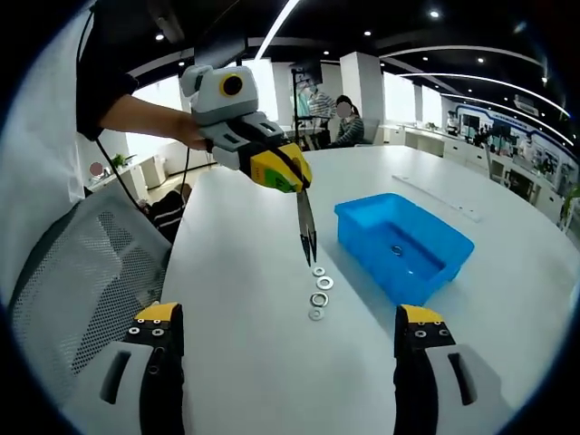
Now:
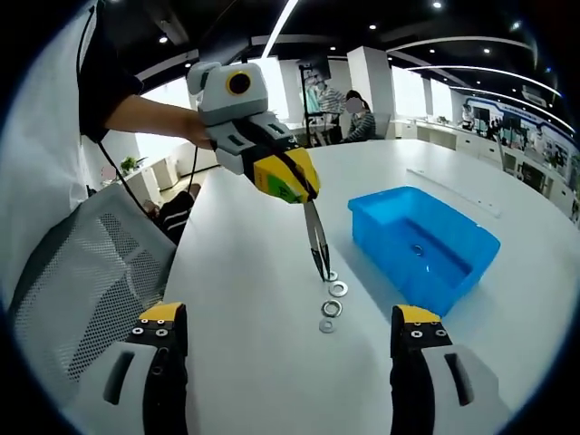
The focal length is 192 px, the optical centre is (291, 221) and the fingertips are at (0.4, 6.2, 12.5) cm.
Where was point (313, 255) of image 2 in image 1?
[302, 241]
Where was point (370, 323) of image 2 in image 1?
[354, 313]
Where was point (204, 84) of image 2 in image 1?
[198, 87]
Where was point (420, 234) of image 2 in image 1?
[400, 236]
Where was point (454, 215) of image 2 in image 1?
[432, 219]
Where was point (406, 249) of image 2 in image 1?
[387, 249]
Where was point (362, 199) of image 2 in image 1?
[348, 205]
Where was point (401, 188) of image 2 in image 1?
[385, 195]
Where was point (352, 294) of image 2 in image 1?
[337, 288]
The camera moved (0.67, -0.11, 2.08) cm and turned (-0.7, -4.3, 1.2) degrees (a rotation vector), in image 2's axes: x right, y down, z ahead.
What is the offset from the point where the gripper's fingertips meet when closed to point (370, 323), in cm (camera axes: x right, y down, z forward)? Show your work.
In image 1: (354, 313)
Lens distortion: too large to triangulate
Depth ≈ 14.0 cm
Right of the camera ≈ 6.9 cm
Down from the camera ≈ 8.9 cm
Offset = (right, down, depth) - fingertips = (6.9, 8.9, 14.0) - (0.4, 6.2, 12.5) = (6.5, 2.7, 1.5) cm
Would closing now pinch that exact spot? no
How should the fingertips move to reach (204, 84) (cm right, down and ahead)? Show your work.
In image 1: (198, 87)
Lens distortion: too large to triangulate
Depth ≈ 14.7 cm
Right of the camera ≈ -9.1 cm
Down from the camera ≈ -14.3 cm
Offset = (right, down, depth) - fingertips = (-9.1, -14.3, 14.7) - (0.4, 6.2, 12.5) = (-9.5, -20.5, 2.2) cm
Would closing now pinch that exact spot? no
